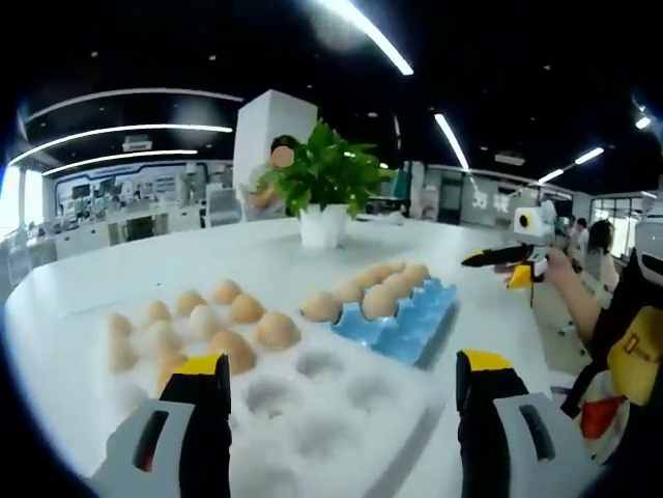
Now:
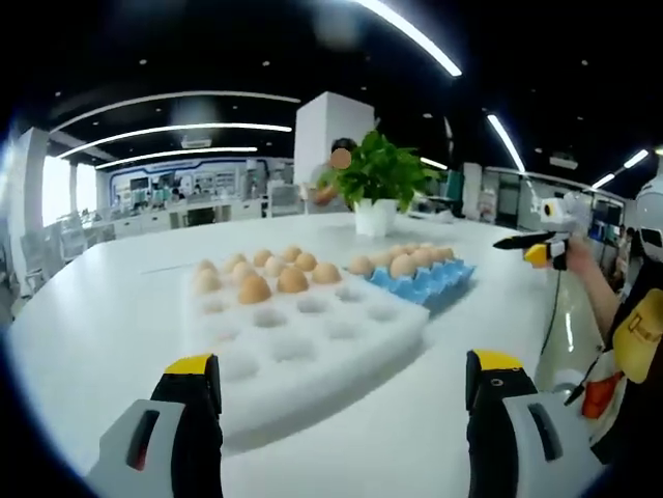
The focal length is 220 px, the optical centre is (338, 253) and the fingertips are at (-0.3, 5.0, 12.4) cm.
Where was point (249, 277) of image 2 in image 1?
[169, 350]
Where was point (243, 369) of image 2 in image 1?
out of view
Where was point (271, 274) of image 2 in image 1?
[201, 337]
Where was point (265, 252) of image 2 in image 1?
[192, 295]
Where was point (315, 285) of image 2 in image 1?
[265, 354]
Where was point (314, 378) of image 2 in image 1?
out of view
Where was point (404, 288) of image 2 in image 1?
[388, 337]
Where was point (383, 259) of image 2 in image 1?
[350, 291]
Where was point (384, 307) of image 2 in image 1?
[371, 382]
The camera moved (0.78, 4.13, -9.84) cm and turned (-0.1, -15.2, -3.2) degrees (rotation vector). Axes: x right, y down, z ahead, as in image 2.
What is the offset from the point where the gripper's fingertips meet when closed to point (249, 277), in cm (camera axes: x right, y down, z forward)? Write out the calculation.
Match in image 1: (169, 350)
Lens distortion: too large to triangulate
Depth ≈ 24.6 cm
Right of the camera ≈ -10.6 cm
Down from the camera ≈ 2.9 cm
Offset = (right, down, depth) − fingertips = (-10.6, 2.9, 24.6) − (-0.3, 5.0, 12.4) = (-10.3, -2.1, 12.2) cm
Between the fingers? no
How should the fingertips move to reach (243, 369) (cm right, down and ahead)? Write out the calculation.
Match in image 1: out of view, so can't triangulate
Depth ≈ 13.6 cm
Right of the camera ≈ -7.0 cm
Down from the camera ≈ 8.6 cm
Offset = (right, down, depth) − fingertips = (-7.0, 8.6, 13.6) − (-0.3, 5.0, 12.4) = (-6.7, 3.6, 1.2) cm
Between the fingers? no
